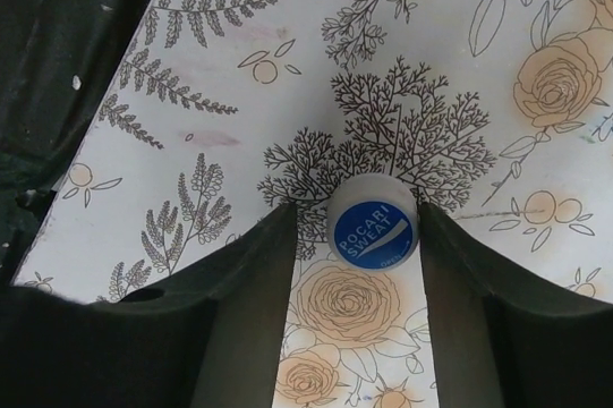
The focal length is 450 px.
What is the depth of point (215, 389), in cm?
6.8
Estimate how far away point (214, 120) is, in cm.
14.1
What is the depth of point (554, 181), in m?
0.149
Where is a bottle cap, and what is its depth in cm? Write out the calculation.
Position in the image: (373, 207)
Opposite edges: (372, 173), (372, 270)
Apparent span = 270 - 173 = 97 px
True span: about 3.0 cm
Depth = focal length * true span / apparent span = 450 * 3.0 / 97 = 13.9 cm
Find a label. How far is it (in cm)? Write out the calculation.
Position in the image: (373, 232)
Opposite edges: (334, 235), (413, 235)
Apparent span = 413 - 334 = 79 px
True span: about 2.4 cm
Depth = focal length * true span / apparent span = 450 * 2.4 / 79 = 13.7 cm
